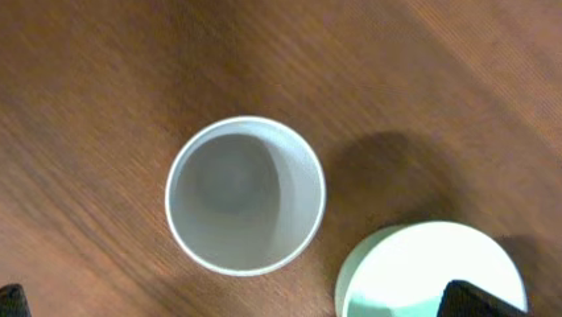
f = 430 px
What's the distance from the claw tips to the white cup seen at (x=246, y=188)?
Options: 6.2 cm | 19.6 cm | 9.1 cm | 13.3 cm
19.6 cm
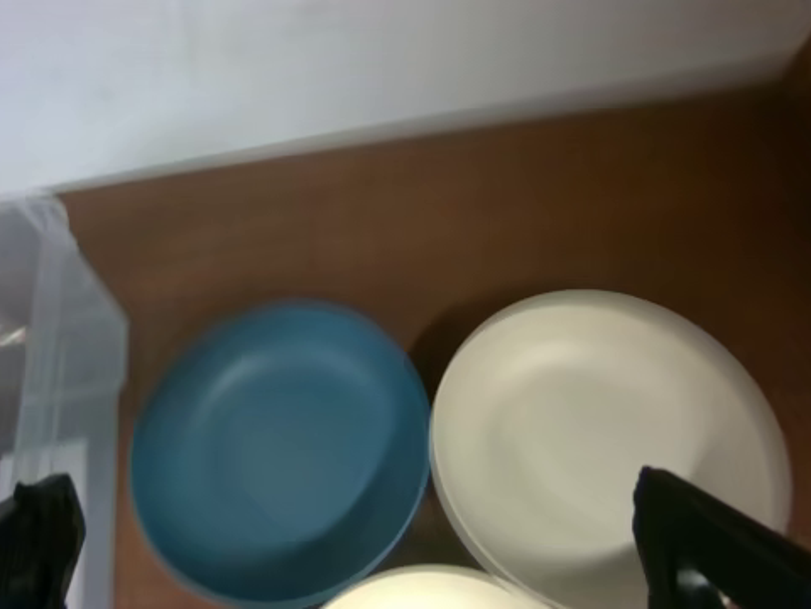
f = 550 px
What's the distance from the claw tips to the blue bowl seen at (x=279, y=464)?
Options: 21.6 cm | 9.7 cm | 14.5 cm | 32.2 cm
32.2 cm
